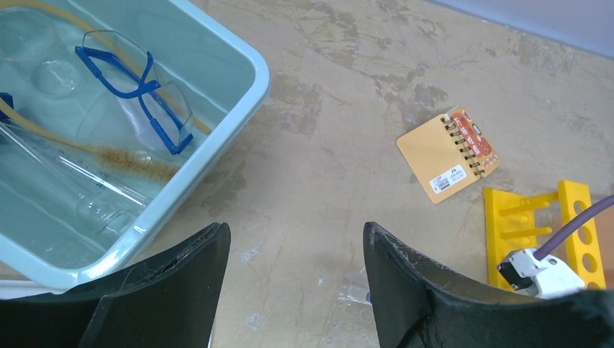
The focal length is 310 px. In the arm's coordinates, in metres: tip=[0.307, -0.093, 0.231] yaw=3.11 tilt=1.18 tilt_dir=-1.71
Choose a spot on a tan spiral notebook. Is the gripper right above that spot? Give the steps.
Tan spiral notebook: at (446, 148)
Going straight down, the gripper lands at: (253, 261)
Offset right in the image ≈ 0.254 m
Offset up in the image ≈ 0.154 m
Image right, in the arm's axes = (cos(yaw), sin(yaw)) = (cos(3.11), sin(3.11)) = (-1.000, 0.032)
Image up, in the arm's axes = (-sin(yaw), cos(yaw)) = (-0.032, -1.000)
Move = offset right · image right + offset up · image up = 0.254 · (-1.000, 0.032) + 0.154 · (-0.032, -1.000) = (-0.259, -0.146) m
Target = tip + move = (0.307, -0.093) + (-0.259, -0.146) = (0.048, -0.239) m
Length of the move = √((-0.259)² + (-0.146)²) = 0.297 m
Lined up (within 0.02 m)? 0.297 ≥ 0.02, so no
